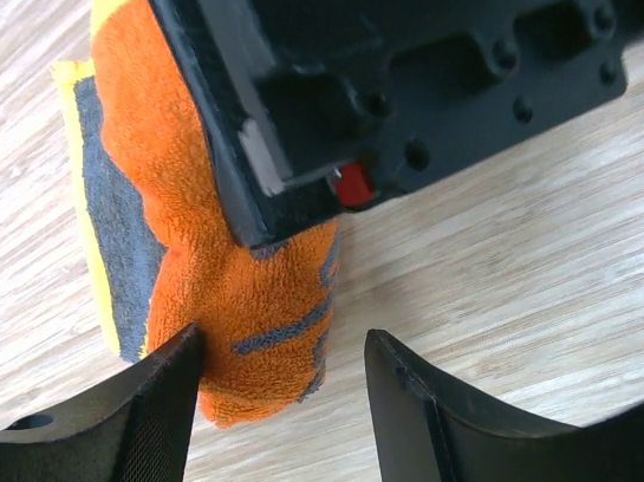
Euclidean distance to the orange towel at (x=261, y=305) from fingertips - 2.1 centimetres
